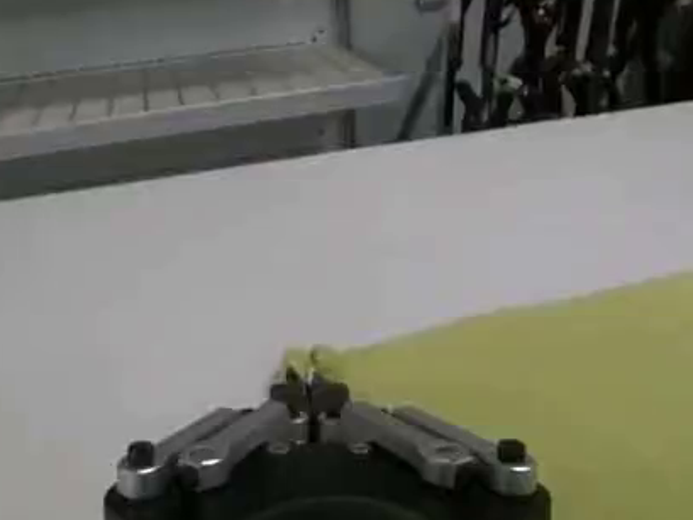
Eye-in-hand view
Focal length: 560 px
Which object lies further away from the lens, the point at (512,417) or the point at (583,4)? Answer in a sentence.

The point at (583,4) is further away.

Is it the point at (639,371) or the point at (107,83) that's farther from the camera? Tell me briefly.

The point at (107,83).

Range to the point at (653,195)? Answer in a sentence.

It's about 39.1 centimeters away.

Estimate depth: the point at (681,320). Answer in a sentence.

I'd estimate 27.4 centimeters.

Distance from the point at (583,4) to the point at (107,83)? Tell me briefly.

Close to 91.9 centimeters.

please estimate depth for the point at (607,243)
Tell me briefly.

33.6 centimeters or so.

